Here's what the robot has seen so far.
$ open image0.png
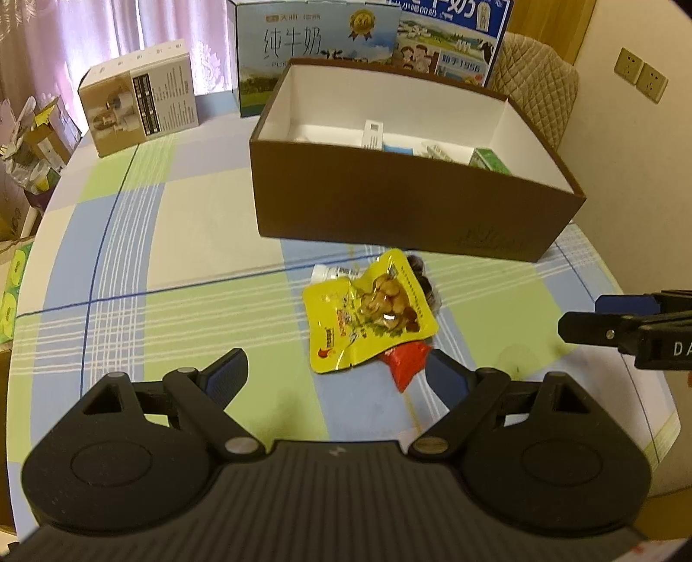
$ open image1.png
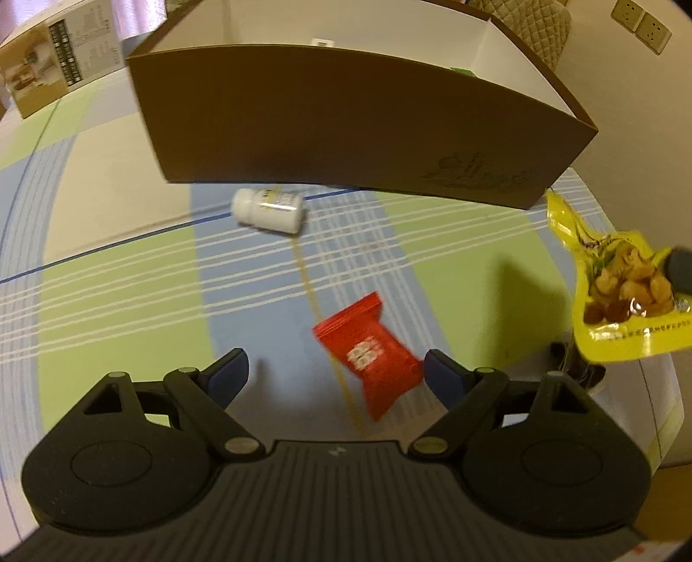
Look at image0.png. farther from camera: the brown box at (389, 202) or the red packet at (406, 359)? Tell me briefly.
It would be the brown box.
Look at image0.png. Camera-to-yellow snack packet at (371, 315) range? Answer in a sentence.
The camera is 25.9 cm from the yellow snack packet at (371, 315).
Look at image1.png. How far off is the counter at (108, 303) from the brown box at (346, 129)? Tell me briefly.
Around 20.3 cm, point to point.
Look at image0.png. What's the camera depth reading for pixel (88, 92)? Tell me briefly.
Pixel (88, 92) sits about 30.2 cm away.
